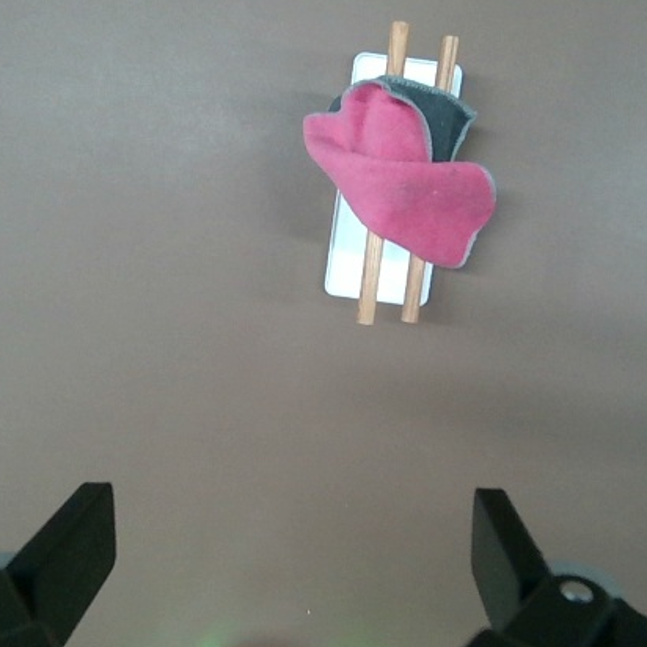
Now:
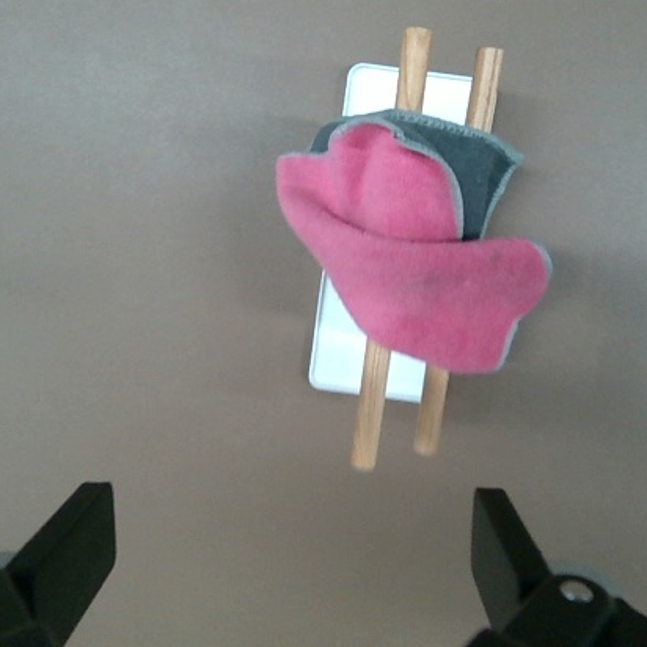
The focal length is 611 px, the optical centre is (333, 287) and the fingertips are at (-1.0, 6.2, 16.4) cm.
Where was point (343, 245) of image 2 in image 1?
[351, 166]
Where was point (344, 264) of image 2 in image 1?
[352, 178]
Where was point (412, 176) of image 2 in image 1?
[396, 118]
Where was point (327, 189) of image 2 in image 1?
[339, 135]
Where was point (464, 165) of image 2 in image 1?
[432, 113]
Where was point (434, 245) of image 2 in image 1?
[411, 163]
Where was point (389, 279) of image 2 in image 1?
[382, 186]
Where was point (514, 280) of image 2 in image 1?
[468, 193]
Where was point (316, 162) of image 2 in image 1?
[332, 118]
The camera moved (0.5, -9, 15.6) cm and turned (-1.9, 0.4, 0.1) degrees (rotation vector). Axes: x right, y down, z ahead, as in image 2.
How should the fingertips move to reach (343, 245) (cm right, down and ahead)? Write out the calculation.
In image 1: (351, 166)
Lens distortion: small
Corrected for the turn = (351, 166) rotated by (1.9, -0.4, -0.1) degrees = (347, 145)
Disparity in y = 145 - 245 = -100 px
Pixels from centre = 145 - 287 = -142 px
Depth = (focal length * move down - pixels from centre * move ahead) / disparity = (611 * (-9) - (-142) * 15.6) / (-100) = (-5499 - (-2215.2)) / (-100) = -3283.8 / (-100) = 32.8 cm
Right of the camera = (x - centre x) * depth / focal length = (343 - 333) * 32.8 / 611 = 0.5 cm
Down from the camera = (y - centre y) * depth / focal length = (245 - 287) * 32.8 / 611 = -2.3 cm
Offset = (right, down, depth) - fingertips = (0.5, -2.3, 32.8) - (-1.0, 6.2, 16.4) = (1.5, -8.5, 16.4) cm
Between the fingers? no
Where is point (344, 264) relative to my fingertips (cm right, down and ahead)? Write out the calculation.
In image 1: (352, 178)
Lens distortion: small
Corrected for the turn = (352, 178) rotated by (1.9, -0.4, -0.1) degrees = (348, 157)
Disparity in y = 157 - 264 = -107 px
Pixels from centre = 157 - 287 = -130 px
Depth = (focal length * move down - pixels from centre * move ahead) / disparity = (611 * (-9) - (-130) * 15.6) / (-107) = (-5499 - (-2028)) / (-107) = -3471 / (-107) = 32.4 cm
Right of the camera = (x - centre x) * depth / focal length = (344 - 333) * 32.4 / 611 = 0.6 cm
Down from the camera = (y - centre y) * depth / focal length = (264 - 287) * 32.4 / 611 = -1.2 cm
Offset = (right, down, depth) - fingertips = (0.6, -1.2, 32.4) - (-1.0, 6.2, 16.4) = (1.6, -7.4, 16.0) cm
Between the fingers? no
